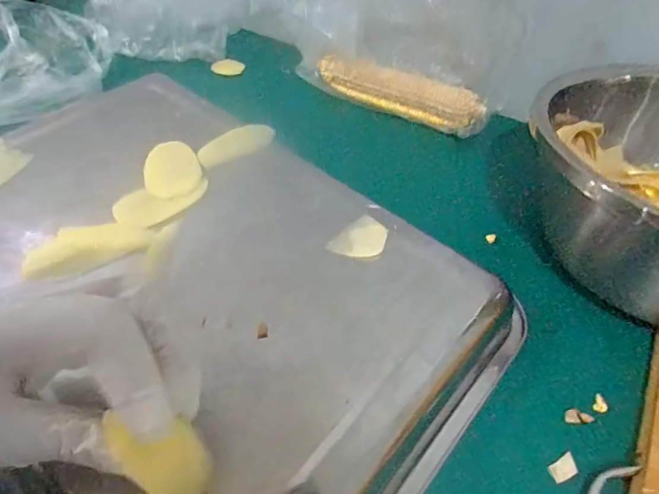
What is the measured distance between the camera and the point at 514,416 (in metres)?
0.307

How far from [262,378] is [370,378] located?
0.065 meters

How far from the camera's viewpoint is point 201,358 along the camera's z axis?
0.904 feet

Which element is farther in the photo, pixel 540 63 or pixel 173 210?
pixel 540 63

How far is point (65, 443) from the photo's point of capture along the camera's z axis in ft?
0.600

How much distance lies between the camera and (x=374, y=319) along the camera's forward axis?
0.977 ft

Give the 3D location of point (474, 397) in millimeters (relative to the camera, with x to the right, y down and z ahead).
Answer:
(101, 105, 308)

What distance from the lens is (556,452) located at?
11.48 inches

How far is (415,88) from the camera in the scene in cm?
52.8

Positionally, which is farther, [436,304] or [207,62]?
[207,62]

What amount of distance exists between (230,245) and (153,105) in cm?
23.0

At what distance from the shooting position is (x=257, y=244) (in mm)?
339

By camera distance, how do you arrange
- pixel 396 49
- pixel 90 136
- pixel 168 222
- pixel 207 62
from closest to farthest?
pixel 168 222, pixel 90 136, pixel 396 49, pixel 207 62

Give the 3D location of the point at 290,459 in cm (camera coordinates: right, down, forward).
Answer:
(-2.1, 11.5, 24.0)

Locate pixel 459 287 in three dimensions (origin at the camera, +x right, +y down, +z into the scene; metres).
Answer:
(0.094, 0.029, 0.321)

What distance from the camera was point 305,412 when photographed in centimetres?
25.7

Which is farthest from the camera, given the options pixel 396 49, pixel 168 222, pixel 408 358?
pixel 396 49

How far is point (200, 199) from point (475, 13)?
0.372 meters

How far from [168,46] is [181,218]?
0.360m

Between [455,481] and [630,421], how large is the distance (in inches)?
5.26

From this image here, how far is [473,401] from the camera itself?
12.06 inches

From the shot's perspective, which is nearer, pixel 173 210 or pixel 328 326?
pixel 328 326

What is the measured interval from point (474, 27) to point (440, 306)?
14.41 inches
